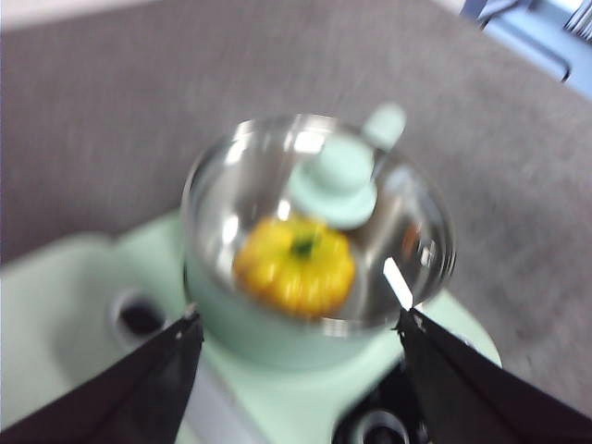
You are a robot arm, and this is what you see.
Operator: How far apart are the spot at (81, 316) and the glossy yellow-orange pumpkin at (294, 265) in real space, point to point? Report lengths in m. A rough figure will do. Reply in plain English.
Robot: Just about 0.12 m.
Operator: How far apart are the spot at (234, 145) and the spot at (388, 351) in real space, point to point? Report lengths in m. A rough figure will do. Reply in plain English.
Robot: Just about 0.18 m.
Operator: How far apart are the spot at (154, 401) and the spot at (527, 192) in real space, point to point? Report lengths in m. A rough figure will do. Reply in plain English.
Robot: Just about 0.54 m.
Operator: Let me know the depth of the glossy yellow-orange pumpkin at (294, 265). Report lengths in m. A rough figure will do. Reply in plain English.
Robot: Around 0.24 m.
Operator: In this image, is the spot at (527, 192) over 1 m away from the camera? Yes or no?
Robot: no
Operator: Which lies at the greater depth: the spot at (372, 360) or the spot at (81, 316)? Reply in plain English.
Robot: The spot at (372, 360), I'd say.
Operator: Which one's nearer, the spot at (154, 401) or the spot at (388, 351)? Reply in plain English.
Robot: The spot at (154, 401) is the nearer one.
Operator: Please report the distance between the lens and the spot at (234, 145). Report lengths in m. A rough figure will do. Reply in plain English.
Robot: 0.27 m.
